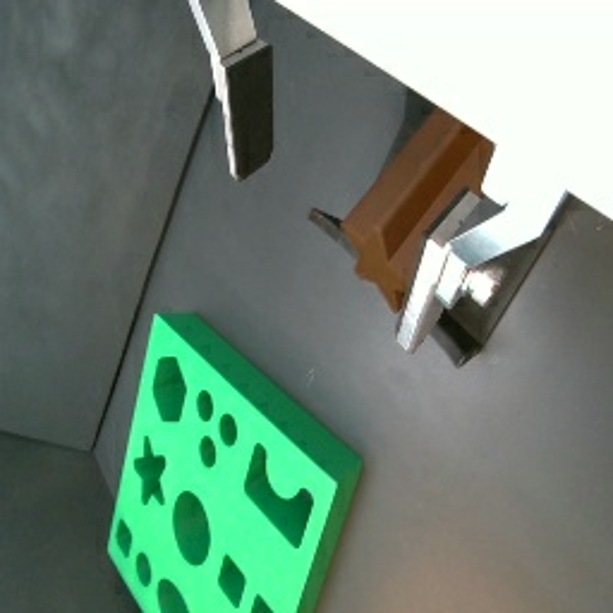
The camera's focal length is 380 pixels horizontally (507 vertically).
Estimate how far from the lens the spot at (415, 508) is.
11.4 inches

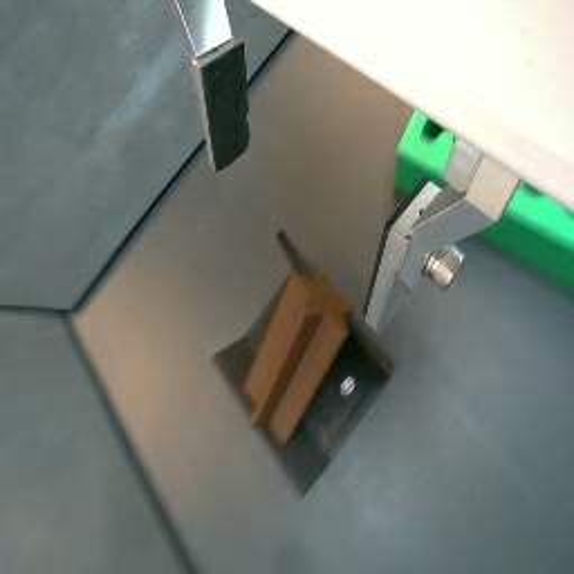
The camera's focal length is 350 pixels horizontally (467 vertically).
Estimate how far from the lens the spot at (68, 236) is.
15.4 inches

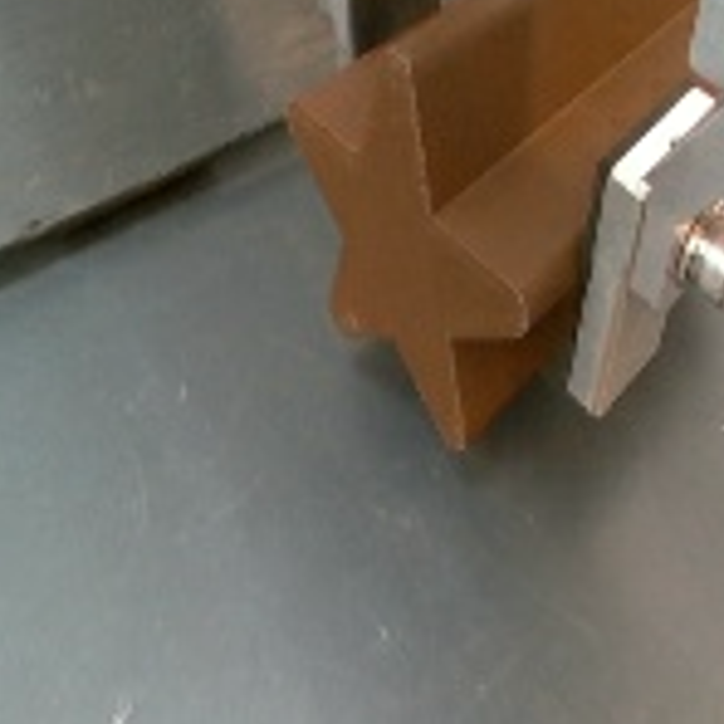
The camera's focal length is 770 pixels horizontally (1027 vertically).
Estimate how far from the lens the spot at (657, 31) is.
5.8 inches

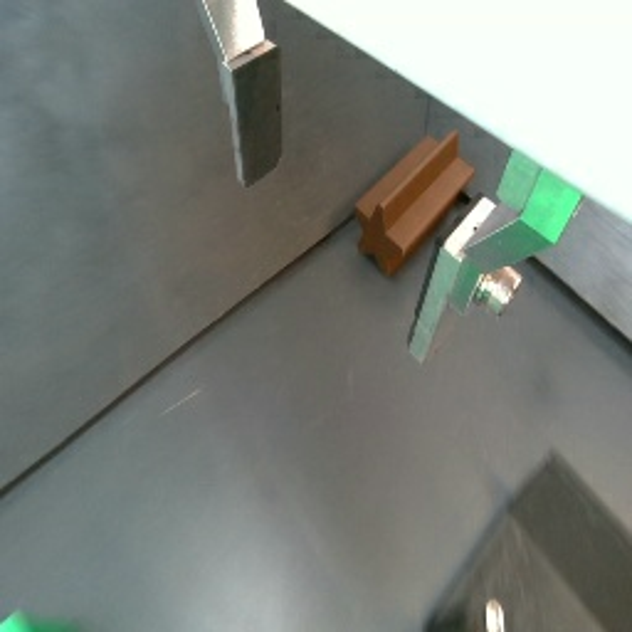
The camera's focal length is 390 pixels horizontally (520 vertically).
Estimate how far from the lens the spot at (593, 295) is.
11.7 inches

